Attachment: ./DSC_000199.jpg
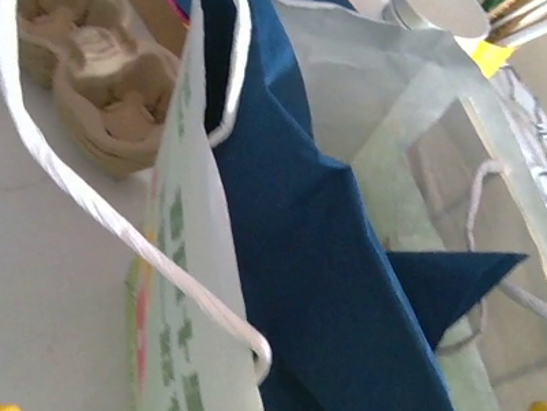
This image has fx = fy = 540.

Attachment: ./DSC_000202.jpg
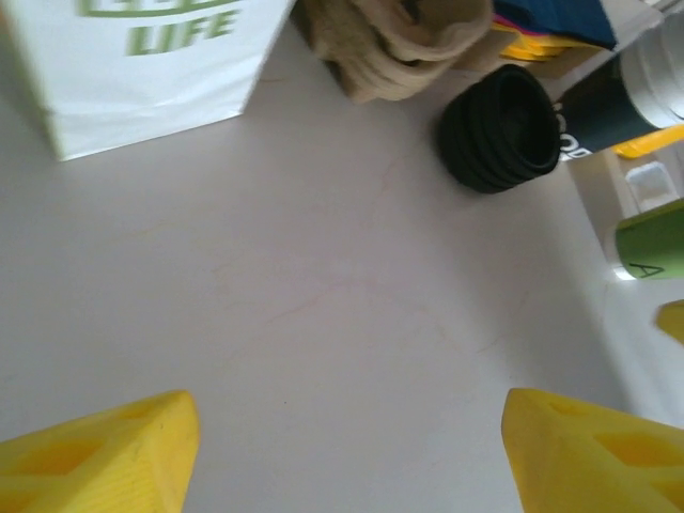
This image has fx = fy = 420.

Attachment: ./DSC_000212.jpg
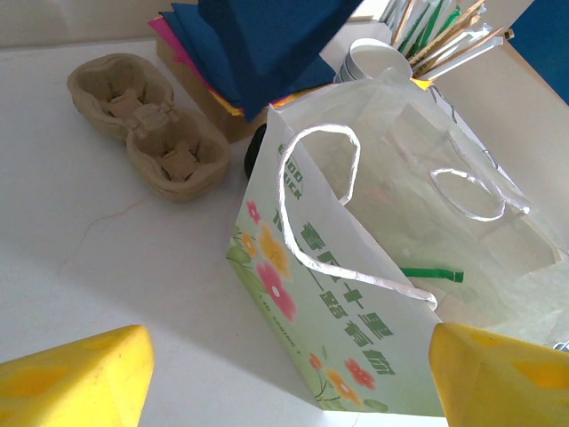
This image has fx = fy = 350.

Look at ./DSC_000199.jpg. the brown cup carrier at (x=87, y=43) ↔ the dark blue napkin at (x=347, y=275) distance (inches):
13.4
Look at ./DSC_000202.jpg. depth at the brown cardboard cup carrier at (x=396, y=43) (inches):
9.5
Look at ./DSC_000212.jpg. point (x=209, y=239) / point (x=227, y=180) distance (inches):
3.7
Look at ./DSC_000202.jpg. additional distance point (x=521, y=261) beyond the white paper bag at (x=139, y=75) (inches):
7.8
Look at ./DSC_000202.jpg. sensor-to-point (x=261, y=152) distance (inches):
11.1
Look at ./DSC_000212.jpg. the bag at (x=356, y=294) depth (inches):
8.5
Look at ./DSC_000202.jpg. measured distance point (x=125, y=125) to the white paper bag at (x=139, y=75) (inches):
1.9
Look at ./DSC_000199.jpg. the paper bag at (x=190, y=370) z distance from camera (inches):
6.5
